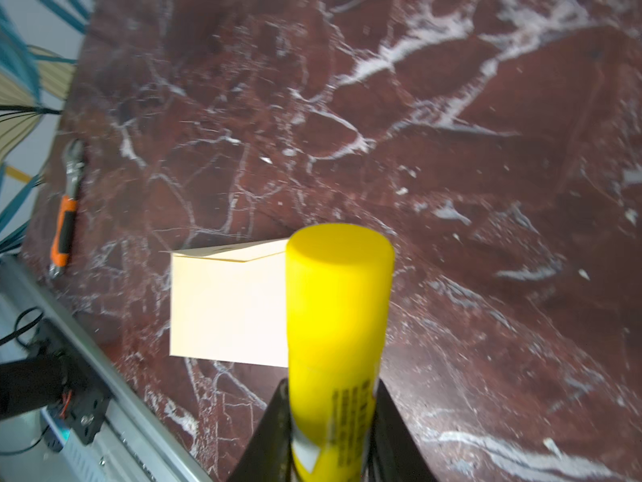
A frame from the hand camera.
**Please verify whether the lens is less than 60 cm from the surface at [135, 119]. Return a boolean.**
True

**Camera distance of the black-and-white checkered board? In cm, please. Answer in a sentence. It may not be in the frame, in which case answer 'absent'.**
absent

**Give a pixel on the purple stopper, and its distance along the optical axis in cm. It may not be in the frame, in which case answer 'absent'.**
absent

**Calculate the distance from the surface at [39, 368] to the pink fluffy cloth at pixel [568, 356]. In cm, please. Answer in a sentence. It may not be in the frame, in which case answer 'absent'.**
absent

